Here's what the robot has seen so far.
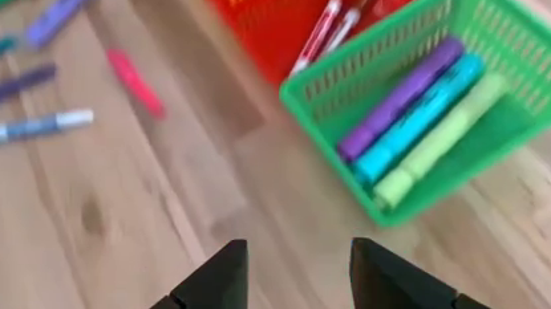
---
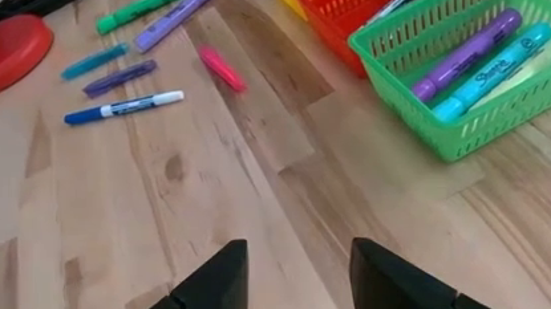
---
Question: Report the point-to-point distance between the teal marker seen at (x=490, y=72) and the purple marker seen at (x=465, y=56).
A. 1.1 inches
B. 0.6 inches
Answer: A

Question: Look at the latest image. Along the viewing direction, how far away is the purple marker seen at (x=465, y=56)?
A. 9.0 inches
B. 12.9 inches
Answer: B

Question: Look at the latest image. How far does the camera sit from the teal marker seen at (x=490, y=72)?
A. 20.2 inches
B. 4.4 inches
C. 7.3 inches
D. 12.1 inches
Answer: D

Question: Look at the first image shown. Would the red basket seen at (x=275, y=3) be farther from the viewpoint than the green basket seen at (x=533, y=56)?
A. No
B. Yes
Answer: B

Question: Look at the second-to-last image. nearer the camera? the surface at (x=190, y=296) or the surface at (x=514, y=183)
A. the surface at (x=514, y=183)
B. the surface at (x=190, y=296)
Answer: B

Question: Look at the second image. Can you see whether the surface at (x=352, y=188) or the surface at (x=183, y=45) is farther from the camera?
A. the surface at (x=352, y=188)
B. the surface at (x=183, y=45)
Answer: B

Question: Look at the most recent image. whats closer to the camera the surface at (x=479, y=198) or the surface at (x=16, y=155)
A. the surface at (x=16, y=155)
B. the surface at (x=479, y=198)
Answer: B

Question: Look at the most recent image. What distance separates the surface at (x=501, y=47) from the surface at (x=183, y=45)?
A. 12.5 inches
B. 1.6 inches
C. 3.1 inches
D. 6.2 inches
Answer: A

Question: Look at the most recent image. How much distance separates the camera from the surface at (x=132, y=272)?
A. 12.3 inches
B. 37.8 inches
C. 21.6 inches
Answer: A

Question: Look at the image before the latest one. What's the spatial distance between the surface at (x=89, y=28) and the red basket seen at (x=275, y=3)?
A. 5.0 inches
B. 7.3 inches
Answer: B

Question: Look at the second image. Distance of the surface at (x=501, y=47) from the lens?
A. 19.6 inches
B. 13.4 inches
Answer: B

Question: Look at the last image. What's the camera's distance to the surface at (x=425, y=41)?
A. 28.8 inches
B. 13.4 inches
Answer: B

